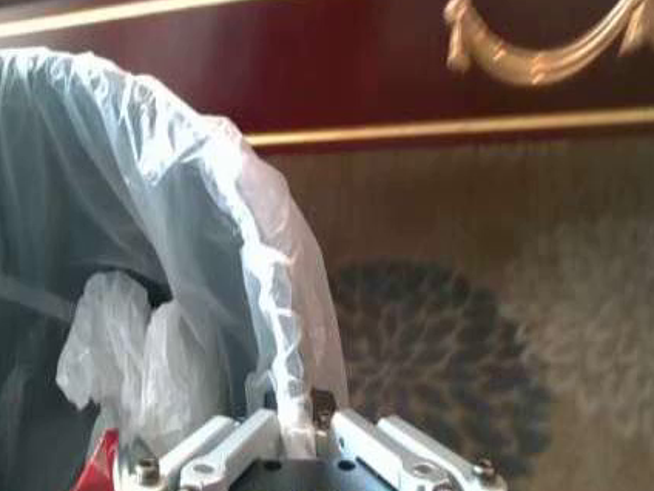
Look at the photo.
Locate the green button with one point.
I'd need a view that shows the green button, and this one doesn't.
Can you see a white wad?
yes
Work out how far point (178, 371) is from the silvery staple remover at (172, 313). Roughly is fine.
I can't answer that: there isn't a silvery staple remover in the photo.
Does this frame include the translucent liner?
yes
